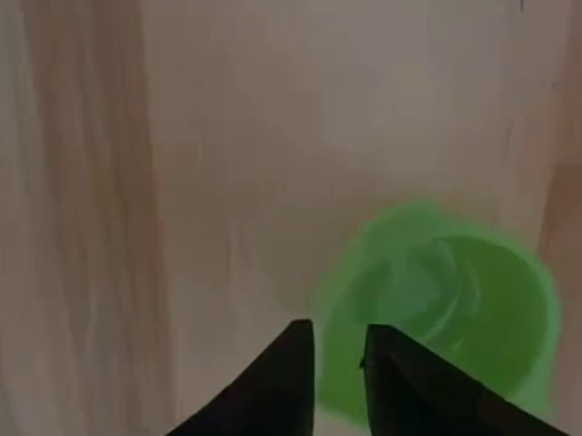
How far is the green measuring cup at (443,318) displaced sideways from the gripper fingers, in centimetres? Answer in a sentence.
To be in line with the green measuring cup at (443,318), the fingertips should slide 3.1 centimetres right.
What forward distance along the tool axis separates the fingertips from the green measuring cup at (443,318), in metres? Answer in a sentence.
The fingertips would come level with the green measuring cup at (443,318) after a forward move of 0.040 metres.
